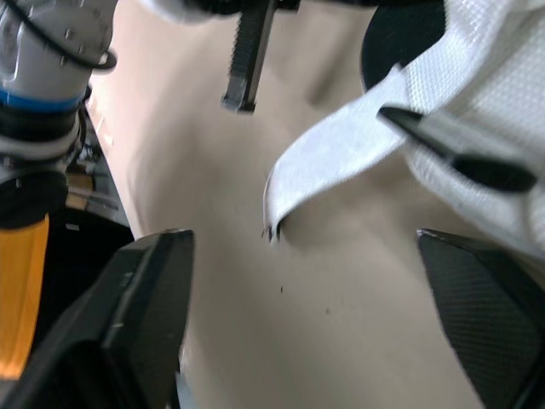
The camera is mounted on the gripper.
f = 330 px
[request] How much is the distance from pixel (x=377, y=272) to pixel (x=159, y=156) in centimetres?
[reply] Approx. 20.9 cm.
[request] What depth does the camera see pixel (x=398, y=271) at in centimetres?
[reply] Approx. 10.9 cm.
[request] I'm trying to figure out if pixel (x=48, y=17) or pixel (x=331, y=169) is closer to the camera. Which?
[reply] Pixel (x=331, y=169).
[request] distance camera pixel (x=238, y=37)
Measure in centimetres.
[reply] Approx. 13.7 cm.
[request] Please tell me the depth of pixel (x=159, y=156) as seen from the camera. Measure in centimetres.
[reply] Approx. 26.8 cm.
